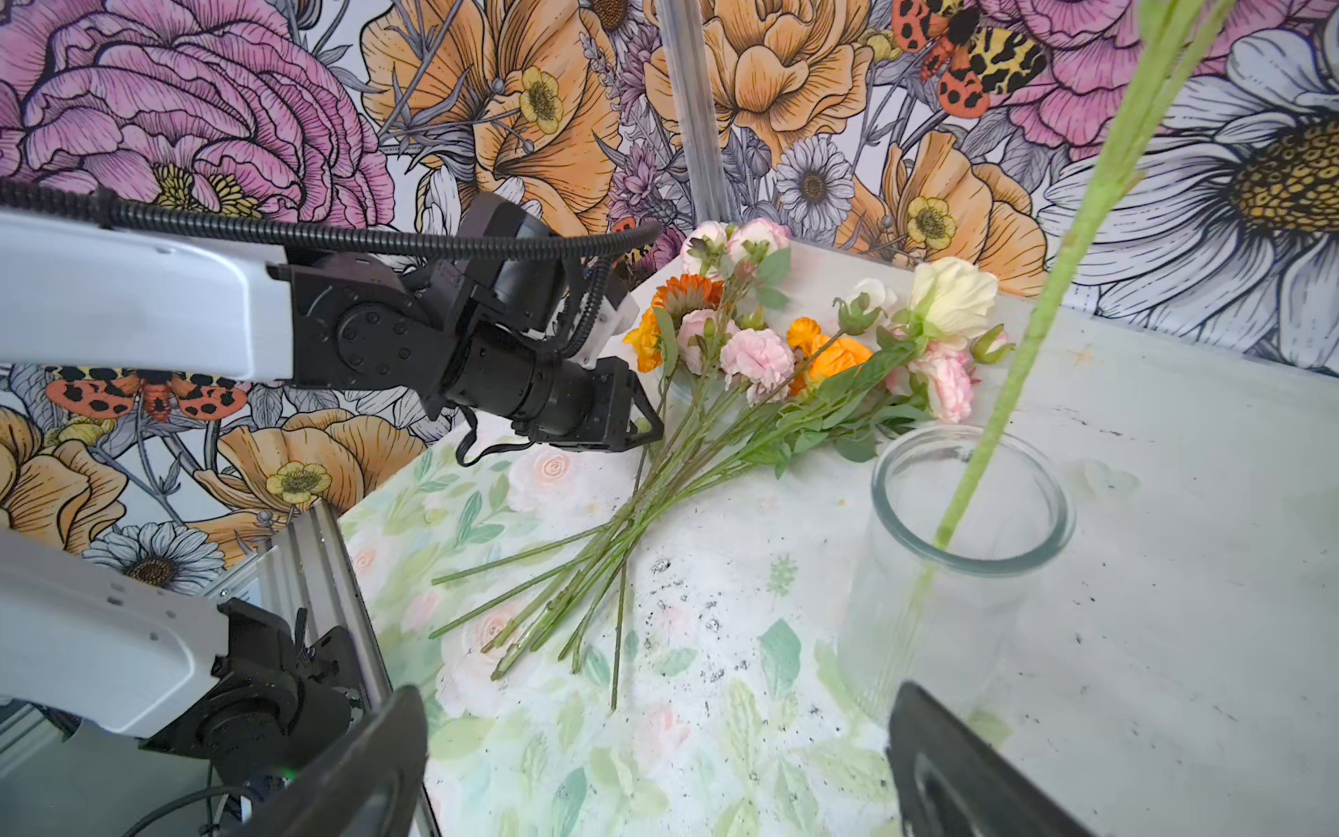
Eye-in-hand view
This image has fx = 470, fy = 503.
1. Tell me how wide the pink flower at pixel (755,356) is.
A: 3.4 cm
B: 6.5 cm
B: 6.5 cm
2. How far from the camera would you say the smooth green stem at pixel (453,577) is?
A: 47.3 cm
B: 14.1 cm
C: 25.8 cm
A: 47.3 cm
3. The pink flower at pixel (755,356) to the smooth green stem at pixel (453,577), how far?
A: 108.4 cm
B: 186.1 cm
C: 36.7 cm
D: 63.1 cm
C: 36.7 cm
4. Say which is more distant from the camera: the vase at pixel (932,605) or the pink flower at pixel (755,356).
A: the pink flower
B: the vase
A: the pink flower
